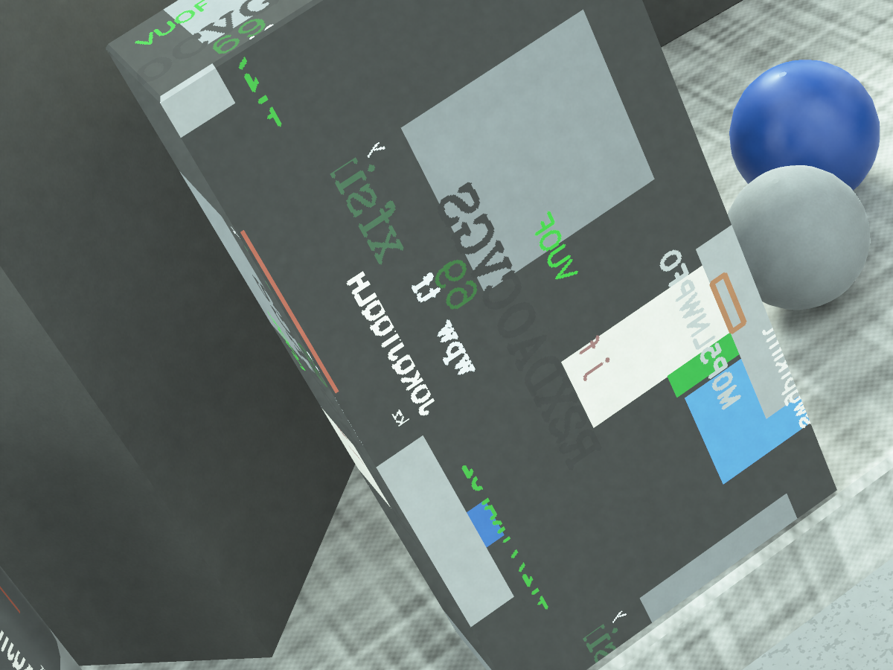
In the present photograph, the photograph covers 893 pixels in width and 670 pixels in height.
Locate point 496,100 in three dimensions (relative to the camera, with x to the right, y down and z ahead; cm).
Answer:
(1.0, -4.7, 37.4)

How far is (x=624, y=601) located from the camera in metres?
0.45

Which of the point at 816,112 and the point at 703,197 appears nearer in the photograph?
the point at 703,197

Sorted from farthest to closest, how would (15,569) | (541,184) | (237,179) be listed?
(15,569), (541,184), (237,179)

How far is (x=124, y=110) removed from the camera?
470 millimetres

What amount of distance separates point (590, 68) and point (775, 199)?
0.13 meters

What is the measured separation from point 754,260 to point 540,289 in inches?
4.73

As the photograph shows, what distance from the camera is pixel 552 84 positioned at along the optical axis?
1.241 ft

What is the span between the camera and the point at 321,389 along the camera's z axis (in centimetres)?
40.4

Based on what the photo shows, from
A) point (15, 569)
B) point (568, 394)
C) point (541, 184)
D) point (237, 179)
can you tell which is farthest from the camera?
point (15, 569)

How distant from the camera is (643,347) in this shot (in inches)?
16.37

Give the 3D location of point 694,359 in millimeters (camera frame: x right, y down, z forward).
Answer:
(57, 6, 424)

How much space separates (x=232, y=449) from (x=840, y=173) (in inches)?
7.45

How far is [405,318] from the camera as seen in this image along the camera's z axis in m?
0.39

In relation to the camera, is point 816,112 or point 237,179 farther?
point 816,112

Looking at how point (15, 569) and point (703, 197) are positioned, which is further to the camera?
point (15, 569)

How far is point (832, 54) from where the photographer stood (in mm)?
613

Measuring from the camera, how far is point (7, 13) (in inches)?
17.10

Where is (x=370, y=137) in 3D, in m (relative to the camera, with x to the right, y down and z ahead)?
(-0.015, -0.039, 0.365)

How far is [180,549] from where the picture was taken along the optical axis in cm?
47.7

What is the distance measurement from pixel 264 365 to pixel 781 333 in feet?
0.47

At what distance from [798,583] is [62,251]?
19.9cm

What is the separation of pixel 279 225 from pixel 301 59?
0.03m
